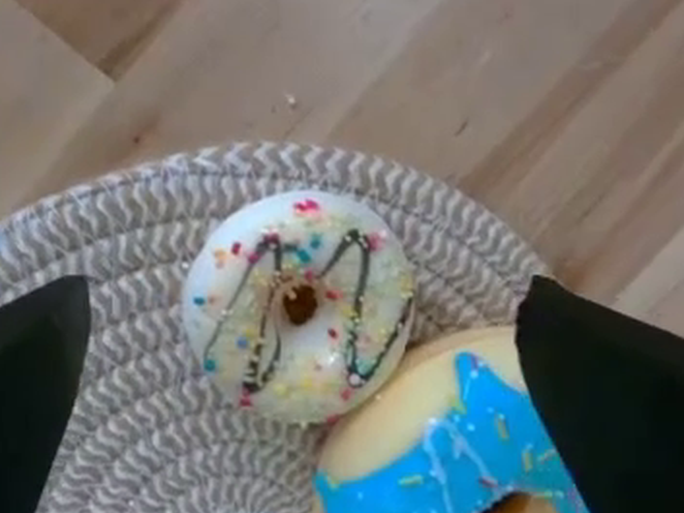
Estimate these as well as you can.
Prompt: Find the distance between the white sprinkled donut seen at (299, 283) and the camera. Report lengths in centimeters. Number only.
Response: 12.3

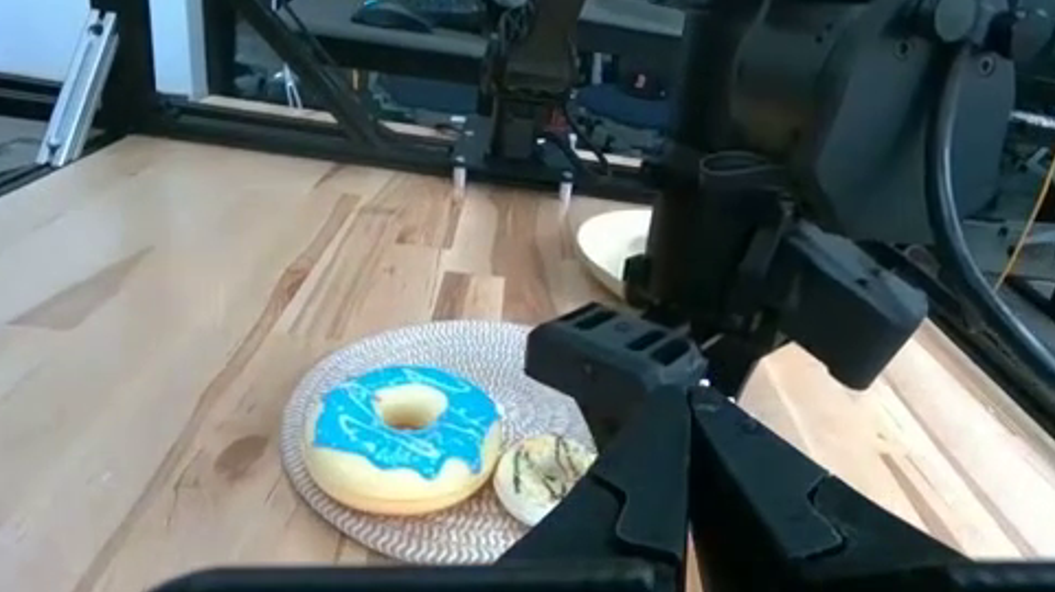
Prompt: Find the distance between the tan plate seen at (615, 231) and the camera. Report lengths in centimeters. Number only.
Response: 62.3

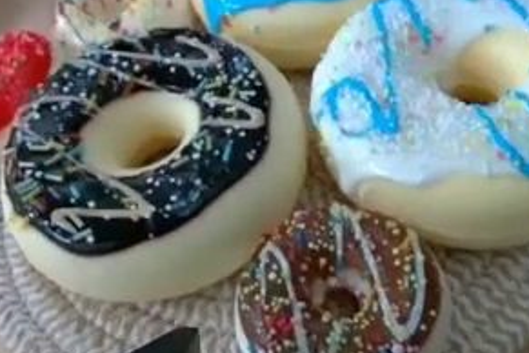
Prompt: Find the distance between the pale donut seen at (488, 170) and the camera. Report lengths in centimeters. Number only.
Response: 12.5

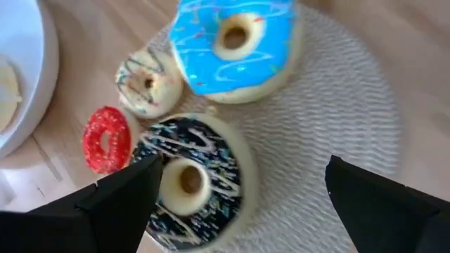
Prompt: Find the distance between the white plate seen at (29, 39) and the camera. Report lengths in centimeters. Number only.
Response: 20.8

